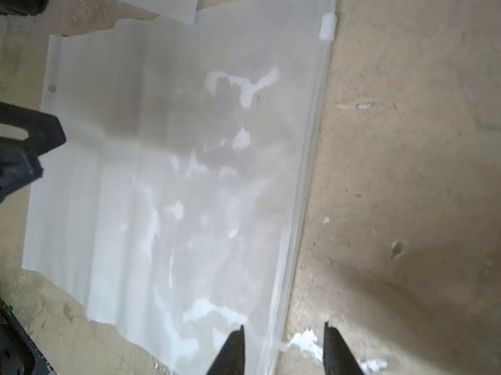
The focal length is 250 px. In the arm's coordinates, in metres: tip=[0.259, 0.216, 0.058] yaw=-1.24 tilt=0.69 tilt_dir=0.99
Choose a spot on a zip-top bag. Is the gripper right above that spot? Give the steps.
Zip-top bag: pixel (178, 174)
Where the gripper would land: (322, 305)
Offset right in the picture ≈ -0.113 m
Offset up in the picture ≈ 0.077 m
Picture right, in the arm's axes = (cos(yaw), sin(yaw)) = (cos(-1.24), sin(-1.24)) = (0.325, -0.946)
Picture up, in the arm's axes = (-sin(yaw), cos(yaw)) = (0.946, 0.325)
Move = offset right × picture right + offset up × picture up = -0.113 × (0.325, -0.946) + 0.077 × (0.946, 0.325) = (0.036, 0.132) m
New position = tip + move = (0.259, 0.216) + (0.036, 0.132) = (0.295, 0.348) m
Length of the move = √(0.036² + 0.132²) = 0.137 m
Lined up (within 0.02 m)? 0.137 ≥ 0.02, so no
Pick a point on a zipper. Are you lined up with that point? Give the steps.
Zipper: pixel (307, 174)
Where the gripper would land: (322, 305)
Offset right in the picture ≈ -0.008 m
Offset up in the picture ≈ 0.069 m
Picture right, in the arm's axes = (cos(yaw), sin(yaw)) = (cos(-1.24), sin(-1.24)) = (0.325, -0.946)
Picture up, in the arm's axes = (-sin(yaw), cos(yaw)) = (0.946, 0.325)
Move = offset right × picture right + offset up × picture up = -0.008 × (0.325, -0.946) + 0.069 × (0.946, 0.325) = (0.063, 0.030) m
New position = tip + move = (0.259, 0.216) + (0.063, 0.030) = (0.322, 0.246) m
Length of the move = √(0.063² + 0.030²) = 0.070 m
Lined up (within 0.02 m)? 0.070 ≥ 0.02, so no
